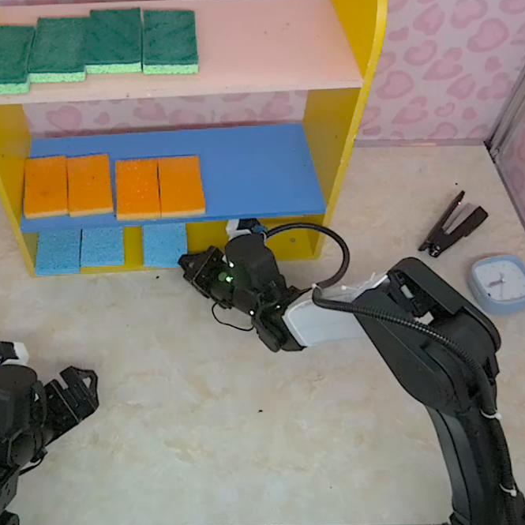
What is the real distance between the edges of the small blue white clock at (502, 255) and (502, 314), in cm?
9.9
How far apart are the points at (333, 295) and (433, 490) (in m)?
0.356
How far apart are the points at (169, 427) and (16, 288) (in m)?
0.359
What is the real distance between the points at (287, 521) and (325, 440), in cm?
12.6
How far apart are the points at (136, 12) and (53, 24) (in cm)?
11.2
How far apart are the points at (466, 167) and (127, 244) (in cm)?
71.1
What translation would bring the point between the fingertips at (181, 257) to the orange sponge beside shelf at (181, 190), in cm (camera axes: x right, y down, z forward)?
0.0, -11.4, -5.1
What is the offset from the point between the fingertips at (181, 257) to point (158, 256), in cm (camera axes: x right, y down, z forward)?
-4.0, -0.2, -0.8
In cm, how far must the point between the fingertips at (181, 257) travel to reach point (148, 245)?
6.1
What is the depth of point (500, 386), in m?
0.908
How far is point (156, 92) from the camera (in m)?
0.733
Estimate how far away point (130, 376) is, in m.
0.923
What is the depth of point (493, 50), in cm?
109.7
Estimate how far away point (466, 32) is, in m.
1.069
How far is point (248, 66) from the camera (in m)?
0.759
